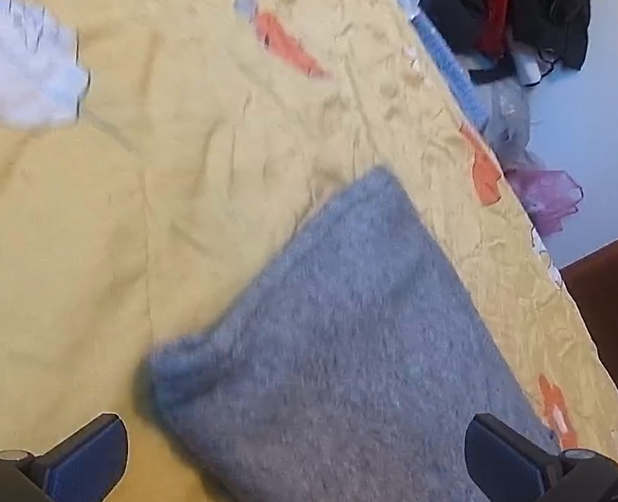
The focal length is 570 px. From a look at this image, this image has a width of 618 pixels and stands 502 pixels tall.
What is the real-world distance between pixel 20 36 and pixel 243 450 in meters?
0.175

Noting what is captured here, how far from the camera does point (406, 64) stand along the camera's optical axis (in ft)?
2.042

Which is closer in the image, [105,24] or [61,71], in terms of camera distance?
[61,71]

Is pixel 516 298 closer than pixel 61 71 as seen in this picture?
No

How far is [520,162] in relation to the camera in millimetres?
2179

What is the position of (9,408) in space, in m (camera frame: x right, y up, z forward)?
(-0.077, -0.040, 0.128)

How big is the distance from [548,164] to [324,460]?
8.012 ft

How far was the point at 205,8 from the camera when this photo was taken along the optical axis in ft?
1.046

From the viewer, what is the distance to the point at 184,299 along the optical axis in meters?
0.199

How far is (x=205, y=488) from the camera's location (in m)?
0.165

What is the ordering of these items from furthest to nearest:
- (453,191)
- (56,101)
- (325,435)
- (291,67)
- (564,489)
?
(453,191) → (291,67) → (325,435) → (56,101) → (564,489)

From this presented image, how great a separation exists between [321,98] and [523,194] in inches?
76.51

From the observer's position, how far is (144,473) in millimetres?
151

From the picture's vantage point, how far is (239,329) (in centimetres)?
20.8

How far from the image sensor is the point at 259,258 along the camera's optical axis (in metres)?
0.248

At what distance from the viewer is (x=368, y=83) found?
0.498 metres

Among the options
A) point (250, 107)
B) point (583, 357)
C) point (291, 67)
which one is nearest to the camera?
point (250, 107)

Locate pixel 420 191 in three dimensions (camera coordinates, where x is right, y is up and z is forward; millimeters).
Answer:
(94, 51, 474)

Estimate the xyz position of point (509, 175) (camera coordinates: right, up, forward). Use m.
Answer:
(0.795, 0.305, 2.166)

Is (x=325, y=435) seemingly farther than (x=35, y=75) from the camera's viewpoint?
Yes

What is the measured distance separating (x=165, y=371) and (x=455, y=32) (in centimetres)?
173.7

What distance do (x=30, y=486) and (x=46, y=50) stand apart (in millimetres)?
177
